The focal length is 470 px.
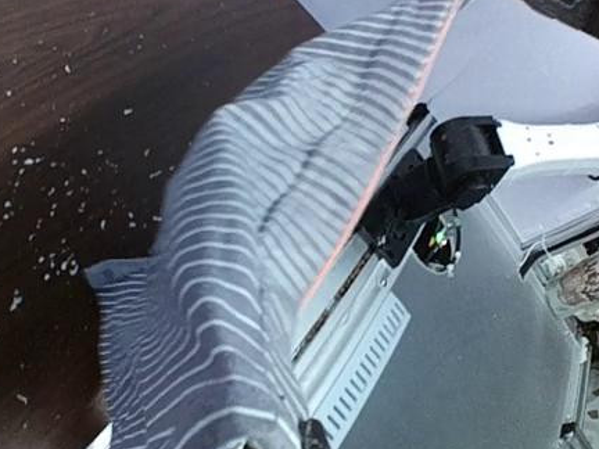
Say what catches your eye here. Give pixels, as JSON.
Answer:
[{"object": "underwear", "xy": [269, 203]}]

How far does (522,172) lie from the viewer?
1.512 feet

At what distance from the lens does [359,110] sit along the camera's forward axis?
0.171 meters

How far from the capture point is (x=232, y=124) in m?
0.162

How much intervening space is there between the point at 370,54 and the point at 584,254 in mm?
723

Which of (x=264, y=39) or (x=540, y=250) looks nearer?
(x=264, y=39)

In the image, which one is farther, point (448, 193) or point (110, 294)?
point (448, 193)

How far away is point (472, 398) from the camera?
1.672 ft

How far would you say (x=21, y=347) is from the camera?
0.263 metres

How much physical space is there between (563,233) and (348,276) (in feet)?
1.479

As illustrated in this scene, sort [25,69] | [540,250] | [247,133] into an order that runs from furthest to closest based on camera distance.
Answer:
[540,250], [25,69], [247,133]

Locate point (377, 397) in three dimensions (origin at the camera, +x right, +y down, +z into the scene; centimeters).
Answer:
(7.5, 16.6, 42.4)

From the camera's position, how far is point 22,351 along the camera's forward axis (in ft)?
0.860

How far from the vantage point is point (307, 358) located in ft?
1.301

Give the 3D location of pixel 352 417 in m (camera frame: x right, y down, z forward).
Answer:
(0.049, 0.175, 0.396)

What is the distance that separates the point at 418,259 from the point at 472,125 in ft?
0.556

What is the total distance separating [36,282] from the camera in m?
0.286

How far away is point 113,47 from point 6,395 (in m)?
0.320
